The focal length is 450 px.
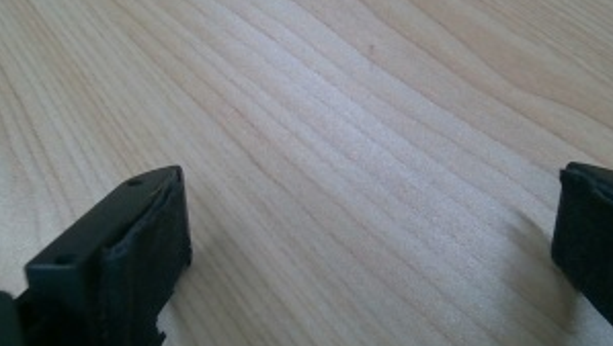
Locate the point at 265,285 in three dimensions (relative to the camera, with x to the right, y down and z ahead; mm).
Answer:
(-9, 25, 101)

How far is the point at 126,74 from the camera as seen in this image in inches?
5.04

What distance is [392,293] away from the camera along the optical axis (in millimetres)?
98

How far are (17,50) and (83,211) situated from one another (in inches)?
2.39

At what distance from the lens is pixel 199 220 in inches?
4.26

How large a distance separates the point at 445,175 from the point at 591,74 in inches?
2.22

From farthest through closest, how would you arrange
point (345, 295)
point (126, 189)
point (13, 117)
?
point (13, 117)
point (345, 295)
point (126, 189)

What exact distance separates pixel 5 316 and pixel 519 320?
0.09 m

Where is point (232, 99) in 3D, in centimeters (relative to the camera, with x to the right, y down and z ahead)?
(-2.0, -2.0, 12.3)

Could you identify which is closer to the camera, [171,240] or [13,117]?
[171,240]

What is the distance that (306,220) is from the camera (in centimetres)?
10.7

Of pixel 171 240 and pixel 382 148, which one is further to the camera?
pixel 382 148

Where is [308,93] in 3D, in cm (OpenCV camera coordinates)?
(0.1, -2.2, 12.3)

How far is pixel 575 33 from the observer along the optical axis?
5.09 inches

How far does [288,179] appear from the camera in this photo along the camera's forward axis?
0.11 m

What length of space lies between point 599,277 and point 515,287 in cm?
2.5

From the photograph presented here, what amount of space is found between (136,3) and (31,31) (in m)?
0.03

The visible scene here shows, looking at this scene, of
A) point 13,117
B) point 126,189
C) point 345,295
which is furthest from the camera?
point 13,117

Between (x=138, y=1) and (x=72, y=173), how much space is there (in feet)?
0.20

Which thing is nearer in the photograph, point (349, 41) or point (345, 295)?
point (345, 295)

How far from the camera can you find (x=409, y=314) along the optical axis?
0.10 metres

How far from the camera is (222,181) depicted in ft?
0.37

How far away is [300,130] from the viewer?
4.65 inches
